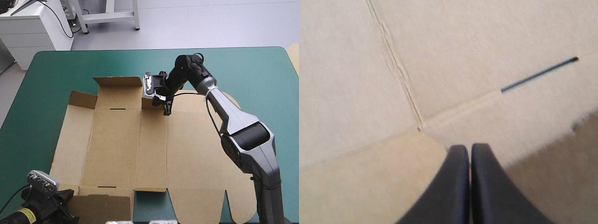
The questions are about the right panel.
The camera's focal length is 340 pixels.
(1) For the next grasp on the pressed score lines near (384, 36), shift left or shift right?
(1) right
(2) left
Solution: 2
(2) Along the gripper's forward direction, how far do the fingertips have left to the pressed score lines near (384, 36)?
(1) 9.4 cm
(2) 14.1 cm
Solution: 2
